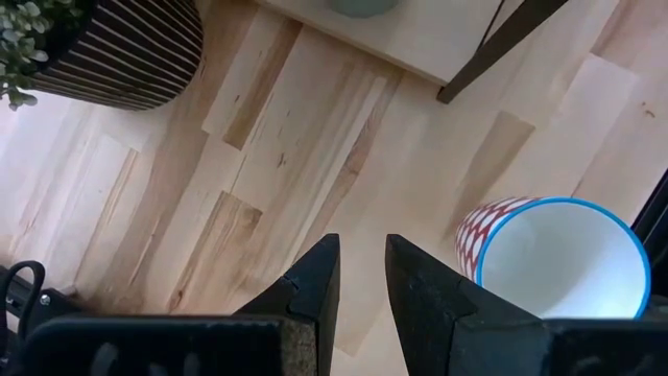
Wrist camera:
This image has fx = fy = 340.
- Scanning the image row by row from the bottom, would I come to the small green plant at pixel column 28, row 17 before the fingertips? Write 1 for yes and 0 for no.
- 0.
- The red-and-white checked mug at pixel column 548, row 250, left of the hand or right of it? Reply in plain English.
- The lateral correction needed for the red-and-white checked mug at pixel column 548, row 250 is to the right.
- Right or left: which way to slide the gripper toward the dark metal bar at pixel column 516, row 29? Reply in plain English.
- With respect to the fingers, the dark metal bar at pixel column 516, row 29 is located on the right.
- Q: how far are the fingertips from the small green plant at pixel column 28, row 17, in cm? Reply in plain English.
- The straight-line distance between the gripper tips and the small green plant at pixel column 28, row 17 is 19.1 cm.
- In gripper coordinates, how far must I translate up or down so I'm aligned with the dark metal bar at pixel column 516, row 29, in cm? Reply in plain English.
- In the gripper's frame, the vertical correction needed to align with the dark metal bar at pixel column 516, row 29 is 7.0 cm up.
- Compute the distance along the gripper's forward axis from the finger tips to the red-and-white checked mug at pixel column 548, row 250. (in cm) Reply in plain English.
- Measured along the approach axis, the fingertips are short of the red-and-white checked mug at pixel column 548, row 250 by 9.9 cm.
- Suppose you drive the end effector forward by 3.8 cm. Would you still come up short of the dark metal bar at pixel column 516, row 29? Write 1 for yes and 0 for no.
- 1
